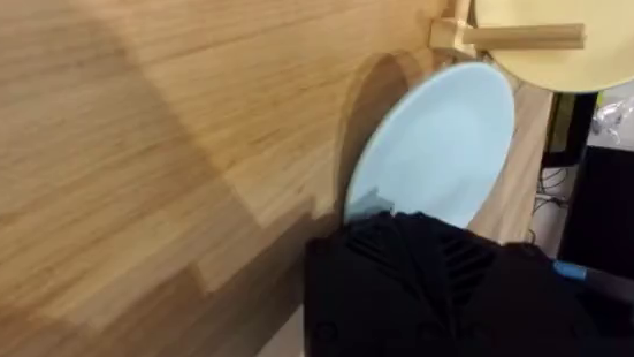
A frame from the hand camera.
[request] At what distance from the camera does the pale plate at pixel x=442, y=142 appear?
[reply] 201 millimetres.
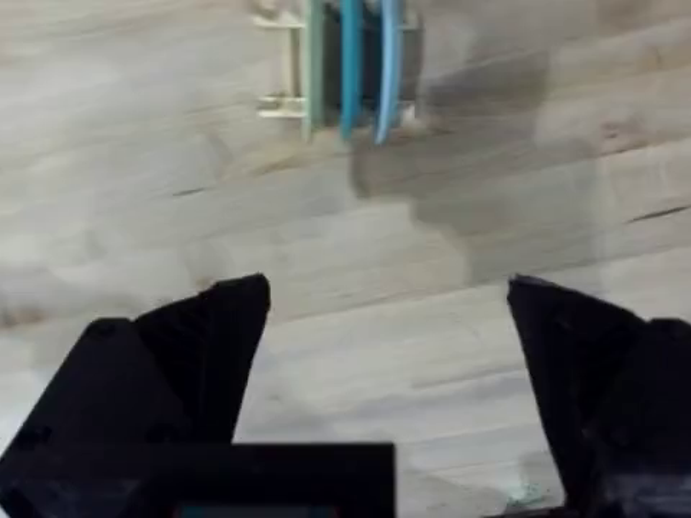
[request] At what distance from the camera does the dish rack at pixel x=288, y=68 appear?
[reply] 435 millimetres.
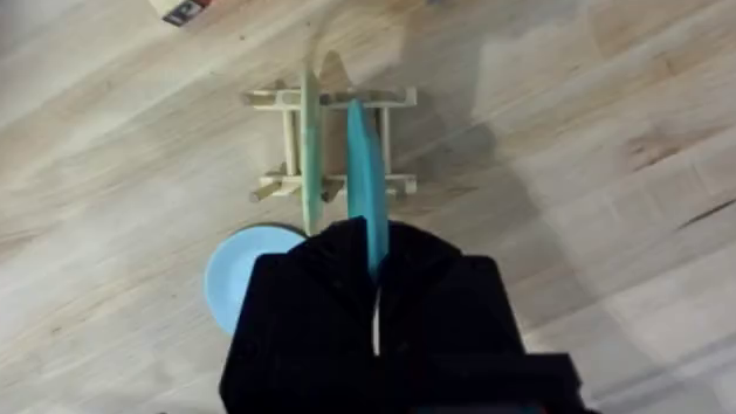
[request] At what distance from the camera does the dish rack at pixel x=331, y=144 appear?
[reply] 347 millimetres.
